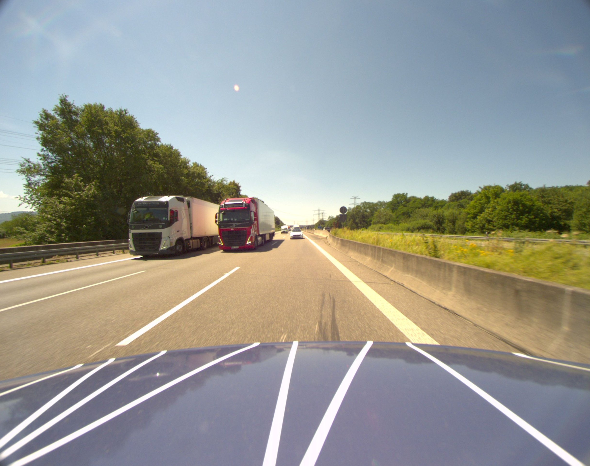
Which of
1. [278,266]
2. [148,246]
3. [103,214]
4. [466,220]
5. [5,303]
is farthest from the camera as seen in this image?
[466,220]

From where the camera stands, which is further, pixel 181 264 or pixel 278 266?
pixel 181 264

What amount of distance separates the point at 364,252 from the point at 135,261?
12774 millimetres

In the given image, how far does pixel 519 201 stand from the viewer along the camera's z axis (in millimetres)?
38663

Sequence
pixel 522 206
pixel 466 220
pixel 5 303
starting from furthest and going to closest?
1. pixel 466 220
2. pixel 522 206
3. pixel 5 303

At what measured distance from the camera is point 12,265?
1043 cm

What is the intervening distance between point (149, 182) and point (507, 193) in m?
61.1

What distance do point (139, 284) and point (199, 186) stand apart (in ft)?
105

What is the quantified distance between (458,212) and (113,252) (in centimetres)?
6805

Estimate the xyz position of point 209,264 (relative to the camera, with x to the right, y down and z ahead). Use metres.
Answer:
(-4.14, 1.52, 10.62)

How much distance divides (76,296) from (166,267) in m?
4.13

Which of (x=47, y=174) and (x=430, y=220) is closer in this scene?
(x=47, y=174)

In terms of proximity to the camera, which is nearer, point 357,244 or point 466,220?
point 357,244

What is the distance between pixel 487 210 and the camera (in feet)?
142

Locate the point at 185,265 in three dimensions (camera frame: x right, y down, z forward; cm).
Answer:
(-532, 159, 1068)

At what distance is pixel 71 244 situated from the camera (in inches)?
586

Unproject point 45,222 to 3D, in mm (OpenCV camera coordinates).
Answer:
(-22145, -912, 19501)

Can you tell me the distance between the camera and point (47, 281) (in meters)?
8.03

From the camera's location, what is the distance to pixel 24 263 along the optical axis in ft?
39.2

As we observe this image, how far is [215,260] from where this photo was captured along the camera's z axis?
1193 cm

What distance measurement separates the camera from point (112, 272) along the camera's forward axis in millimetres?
9622

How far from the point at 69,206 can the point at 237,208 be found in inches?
573

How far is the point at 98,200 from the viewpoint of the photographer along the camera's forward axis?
2247 centimetres
